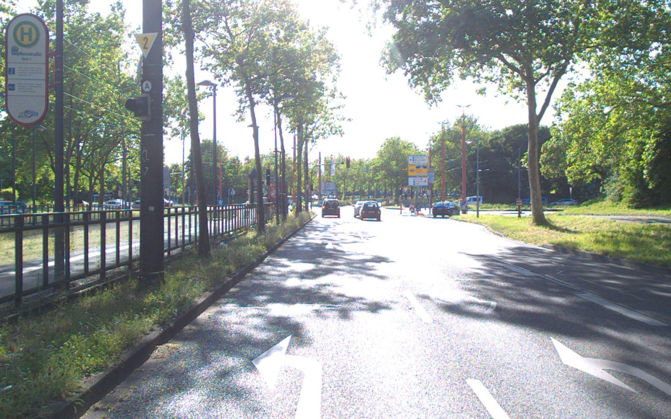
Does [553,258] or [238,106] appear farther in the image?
[238,106]

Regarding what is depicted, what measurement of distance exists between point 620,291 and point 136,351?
29.8 ft

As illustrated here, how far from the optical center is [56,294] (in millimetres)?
9057

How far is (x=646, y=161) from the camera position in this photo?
42737 mm

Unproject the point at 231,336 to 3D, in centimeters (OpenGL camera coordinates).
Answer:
(-120, -139, -839)

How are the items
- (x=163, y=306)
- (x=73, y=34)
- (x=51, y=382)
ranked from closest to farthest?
(x=51, y=382), (x=163, y=306), (x=73, y=34)

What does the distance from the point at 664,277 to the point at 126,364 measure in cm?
1234

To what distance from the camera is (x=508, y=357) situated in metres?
7.32

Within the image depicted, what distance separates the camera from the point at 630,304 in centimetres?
1094

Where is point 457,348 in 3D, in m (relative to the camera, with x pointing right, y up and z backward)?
(1.29, -1.41, -7.67)

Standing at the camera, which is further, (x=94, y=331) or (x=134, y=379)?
(x=94, y=331)

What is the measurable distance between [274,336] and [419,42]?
74.5 ft

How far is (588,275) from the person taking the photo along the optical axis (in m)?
15.3

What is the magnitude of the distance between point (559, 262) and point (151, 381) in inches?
570

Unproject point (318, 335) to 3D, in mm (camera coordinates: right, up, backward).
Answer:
(-203, -1389, -8361)

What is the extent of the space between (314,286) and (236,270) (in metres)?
1.66

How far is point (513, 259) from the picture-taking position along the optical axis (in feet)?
64.5

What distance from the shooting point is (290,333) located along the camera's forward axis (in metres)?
8.52

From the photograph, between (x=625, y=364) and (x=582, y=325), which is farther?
(x=582, y=325)

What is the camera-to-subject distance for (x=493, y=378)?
635cm

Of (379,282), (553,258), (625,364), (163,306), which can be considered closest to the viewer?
(625,364)

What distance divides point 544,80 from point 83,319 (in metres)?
31.1

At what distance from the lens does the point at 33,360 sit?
5.64 m
